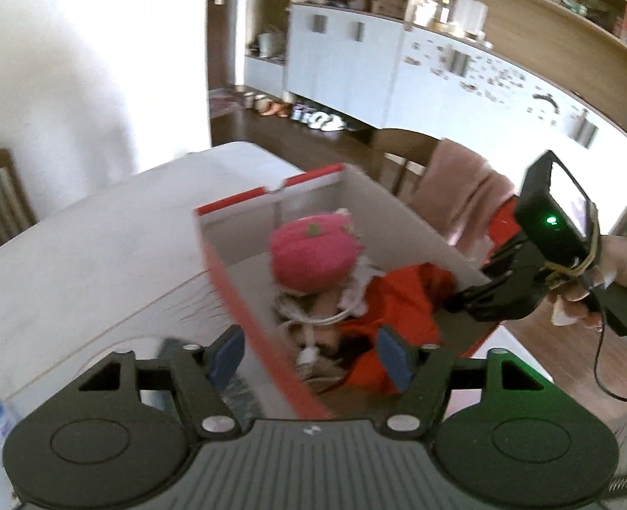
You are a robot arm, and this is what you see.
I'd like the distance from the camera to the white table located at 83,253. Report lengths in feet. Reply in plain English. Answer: The white table located at 83,253 is at a depth of 1.2 ft.
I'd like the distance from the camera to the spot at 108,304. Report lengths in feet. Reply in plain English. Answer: The spot at 108,304 is at a depth of 1.1 ft.
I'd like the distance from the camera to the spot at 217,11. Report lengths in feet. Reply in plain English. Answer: The spot at 217,11 is at a depth of 7.1 ft.
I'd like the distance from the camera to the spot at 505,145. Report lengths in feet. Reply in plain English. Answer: The spot at 505,145 is at a depth of 4.8 ft.
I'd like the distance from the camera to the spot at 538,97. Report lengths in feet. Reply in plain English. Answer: The spot at 538,97 is at a depth of 3.9 ft.
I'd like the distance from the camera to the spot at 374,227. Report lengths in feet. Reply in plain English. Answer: The spot at 374,227 is at a depth of 1.3 ft.
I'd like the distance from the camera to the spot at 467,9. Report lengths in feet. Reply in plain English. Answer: In camera coordinates, the spot at 467,9 has a depth of 4.4 ft.
